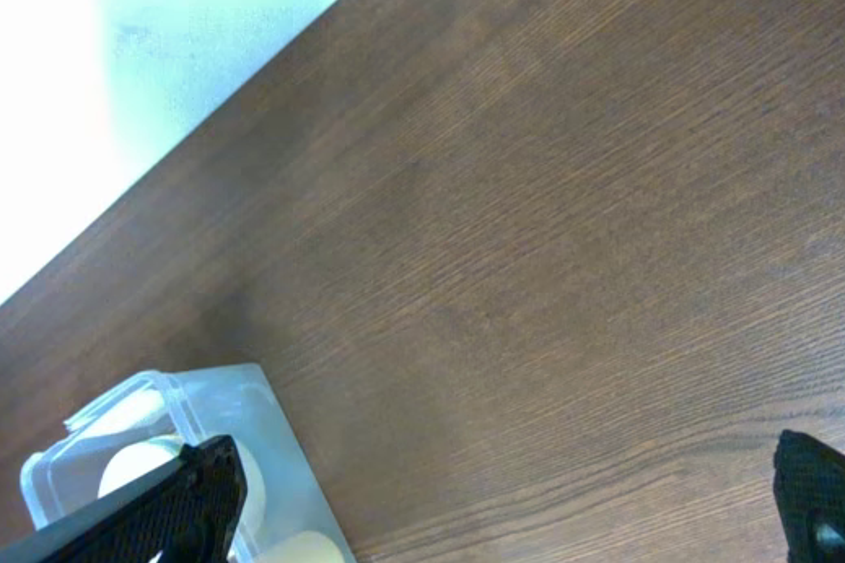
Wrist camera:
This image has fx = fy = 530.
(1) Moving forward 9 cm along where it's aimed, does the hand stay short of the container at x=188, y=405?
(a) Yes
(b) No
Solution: (a) Yes
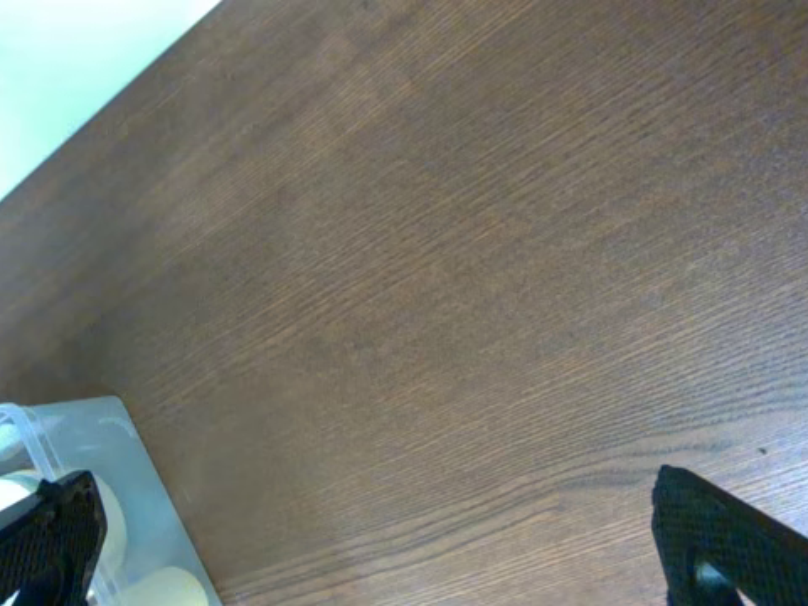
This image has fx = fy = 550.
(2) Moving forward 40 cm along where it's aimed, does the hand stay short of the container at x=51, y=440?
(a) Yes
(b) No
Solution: (b) No
